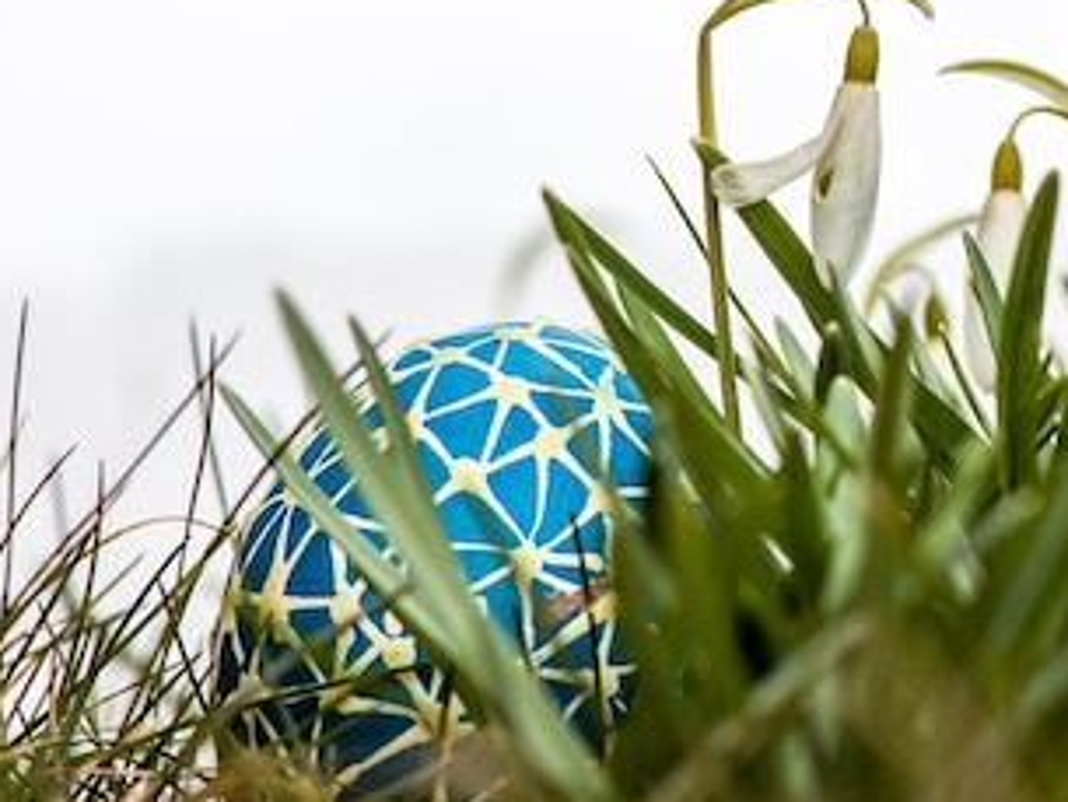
Let me know whether the painted egg at (509, 544) exceeds 8 centimeters in width. (Y/N)
N.
what depth is the painted egg at (509, 544) at
Measure in cm.
~46.6 centimeters.
